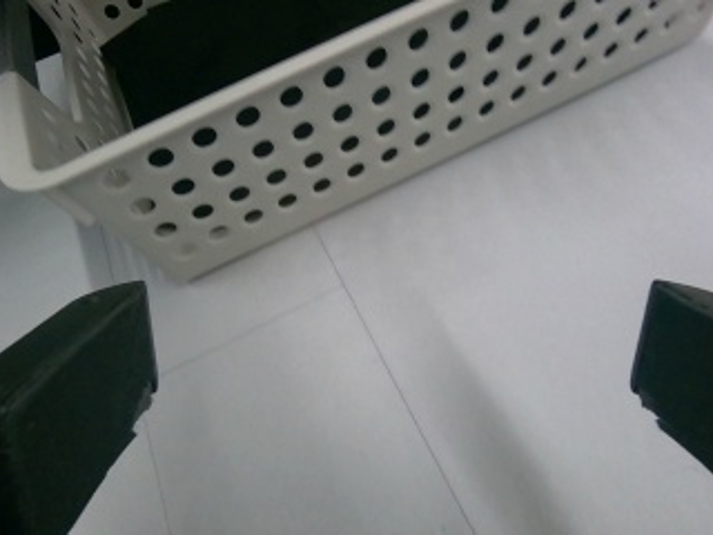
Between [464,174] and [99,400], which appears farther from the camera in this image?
[464,174]

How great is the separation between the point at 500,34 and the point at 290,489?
0.174 m

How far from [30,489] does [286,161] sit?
13.3 centimetres

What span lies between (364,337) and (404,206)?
61 millimetres

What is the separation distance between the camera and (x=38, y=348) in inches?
2.57

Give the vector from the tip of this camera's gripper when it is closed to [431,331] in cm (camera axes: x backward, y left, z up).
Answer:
(-6.9, -2.1, -1.5)

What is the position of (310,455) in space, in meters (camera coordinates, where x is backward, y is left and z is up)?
(-0.166, 0.016, -0.065)

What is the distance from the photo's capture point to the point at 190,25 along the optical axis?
0.901 feet

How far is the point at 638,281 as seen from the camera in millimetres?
177

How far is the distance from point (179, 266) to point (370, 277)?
77 mm

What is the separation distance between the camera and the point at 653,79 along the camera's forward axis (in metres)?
0.219

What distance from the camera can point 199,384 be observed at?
0.610ft

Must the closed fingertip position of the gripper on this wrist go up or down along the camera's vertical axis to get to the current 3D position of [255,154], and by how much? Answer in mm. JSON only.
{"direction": "up", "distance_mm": 47}

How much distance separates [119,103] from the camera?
25.6cm

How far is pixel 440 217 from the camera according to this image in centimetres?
20.4

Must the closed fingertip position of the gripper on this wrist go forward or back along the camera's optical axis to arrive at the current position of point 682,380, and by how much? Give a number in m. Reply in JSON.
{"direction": "back", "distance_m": 0.031}

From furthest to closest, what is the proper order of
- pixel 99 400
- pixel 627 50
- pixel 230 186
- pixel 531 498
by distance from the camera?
pixel 627 50, pixel 230 186, pixel 531 498, pixel 99 400

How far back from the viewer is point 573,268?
0.184 m

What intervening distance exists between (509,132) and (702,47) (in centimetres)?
9.8

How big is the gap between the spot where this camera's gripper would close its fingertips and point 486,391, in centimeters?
7.5

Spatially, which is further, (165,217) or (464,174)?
(464,174)

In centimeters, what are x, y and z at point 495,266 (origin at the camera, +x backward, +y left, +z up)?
(-19.0, -5.4, 0.0)

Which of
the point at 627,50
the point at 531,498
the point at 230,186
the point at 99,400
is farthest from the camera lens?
the point at 627,50

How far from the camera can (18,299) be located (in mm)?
221

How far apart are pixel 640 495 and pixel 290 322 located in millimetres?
129

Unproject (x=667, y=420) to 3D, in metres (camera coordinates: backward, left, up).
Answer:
(-0.086, -0.055, -0.027)
